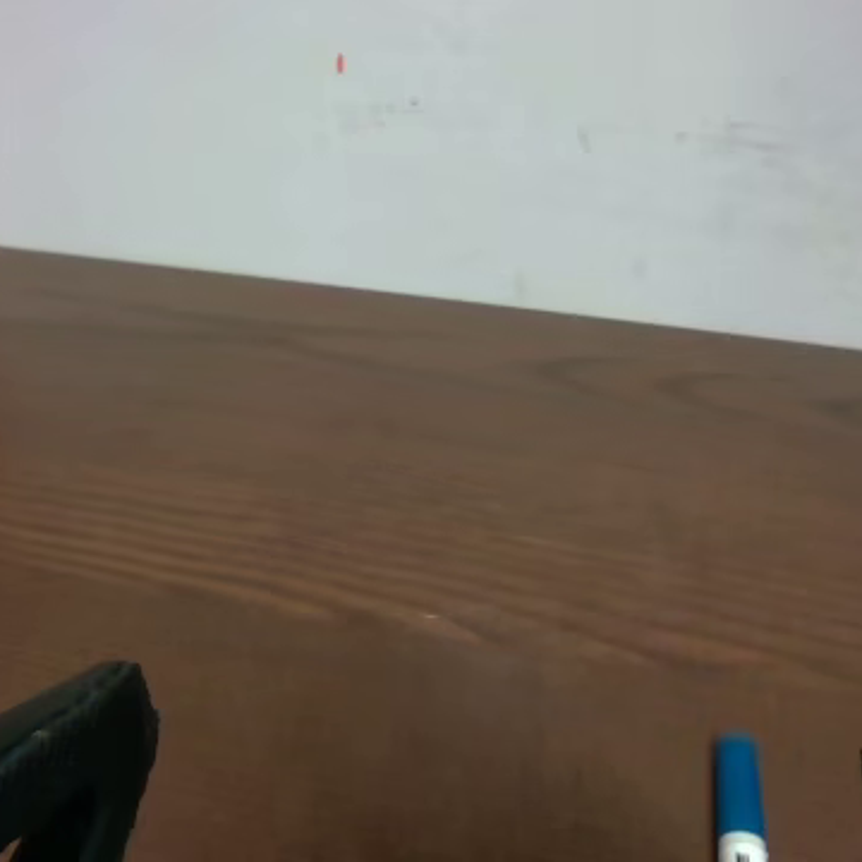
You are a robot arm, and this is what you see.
fingertips to the blue marker at (736, 774) along approach axis:
0.119 m
left-right and up-down from the gripper's centerline to the blue marker at (736, 774):
right by 0.081 m, then down by 0.153 m
